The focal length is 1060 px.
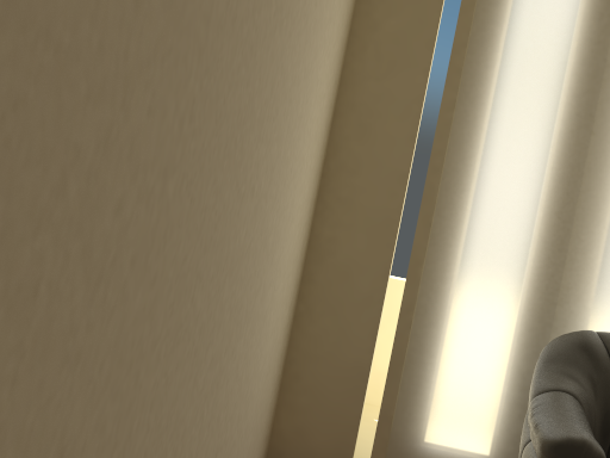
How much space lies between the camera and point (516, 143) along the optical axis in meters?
4.19

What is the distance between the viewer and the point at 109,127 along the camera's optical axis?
1.40m

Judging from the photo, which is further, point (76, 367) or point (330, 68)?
point (330, 68)

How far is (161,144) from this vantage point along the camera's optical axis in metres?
1.69

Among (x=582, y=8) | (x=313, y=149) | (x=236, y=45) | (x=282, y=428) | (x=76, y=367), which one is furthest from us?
(x=282, y=428)

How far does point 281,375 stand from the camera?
435 cm

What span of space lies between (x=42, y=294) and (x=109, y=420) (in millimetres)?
500

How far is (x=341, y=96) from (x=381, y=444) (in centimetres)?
143

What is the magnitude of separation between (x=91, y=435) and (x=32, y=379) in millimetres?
349

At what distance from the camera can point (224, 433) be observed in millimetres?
3066

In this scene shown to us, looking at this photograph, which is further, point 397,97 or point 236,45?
point 397,97

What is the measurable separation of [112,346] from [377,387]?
4.33 metres

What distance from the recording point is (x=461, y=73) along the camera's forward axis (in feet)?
13.8

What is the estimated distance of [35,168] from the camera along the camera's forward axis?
3.85 ft

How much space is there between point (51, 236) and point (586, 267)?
3.25m

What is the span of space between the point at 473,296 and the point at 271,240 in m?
1.34

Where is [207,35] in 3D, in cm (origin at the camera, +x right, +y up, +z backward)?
(-17, 34, -185)

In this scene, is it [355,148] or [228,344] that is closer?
[228,344]

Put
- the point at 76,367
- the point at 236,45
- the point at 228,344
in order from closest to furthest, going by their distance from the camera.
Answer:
1. the point at 76,367
2. the point at 236,45
3. the point at 228,344

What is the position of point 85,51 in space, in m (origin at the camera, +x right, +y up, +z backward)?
(-0.26, 0.21, -1.25)

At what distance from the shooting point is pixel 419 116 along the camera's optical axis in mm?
4251

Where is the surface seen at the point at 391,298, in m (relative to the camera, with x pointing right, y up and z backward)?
(0.48, -0.38, -5.83)

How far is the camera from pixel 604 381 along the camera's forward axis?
12.6 ft
